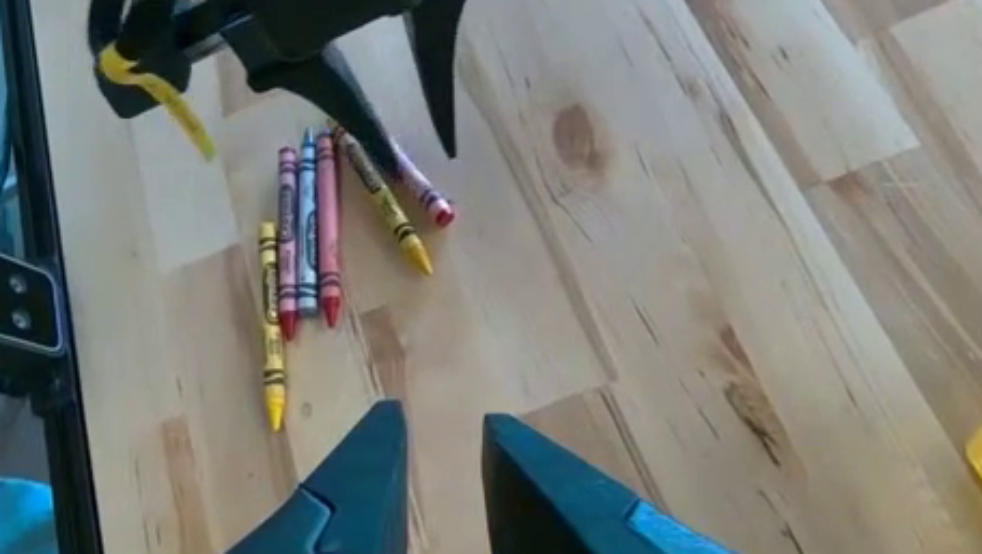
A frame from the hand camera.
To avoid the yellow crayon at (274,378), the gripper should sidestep right.
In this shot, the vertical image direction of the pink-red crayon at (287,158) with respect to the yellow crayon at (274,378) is up.
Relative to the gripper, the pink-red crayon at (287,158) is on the left.
